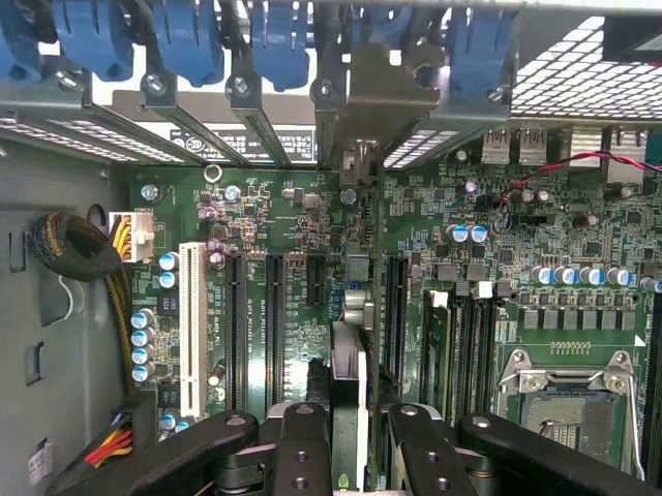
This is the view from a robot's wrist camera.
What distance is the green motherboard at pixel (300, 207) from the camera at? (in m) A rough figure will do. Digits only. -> 0.21
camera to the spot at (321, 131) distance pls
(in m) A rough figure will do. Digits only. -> 0.12
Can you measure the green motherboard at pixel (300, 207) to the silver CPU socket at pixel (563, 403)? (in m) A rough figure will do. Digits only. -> 0.17
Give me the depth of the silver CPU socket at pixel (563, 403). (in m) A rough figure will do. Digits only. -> 0.22
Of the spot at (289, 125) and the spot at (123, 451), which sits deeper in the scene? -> spot at (123, 451)
